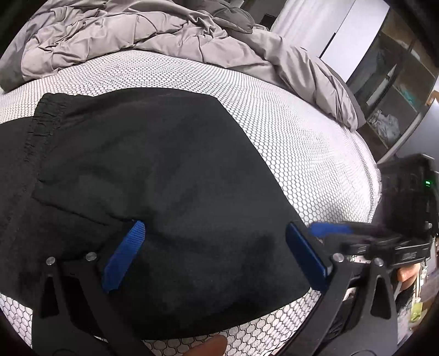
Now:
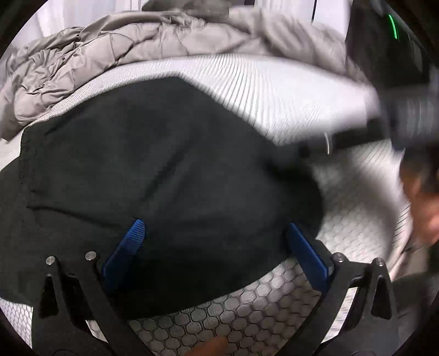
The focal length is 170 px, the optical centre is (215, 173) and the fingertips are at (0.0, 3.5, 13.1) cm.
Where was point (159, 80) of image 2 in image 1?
[192, 94]
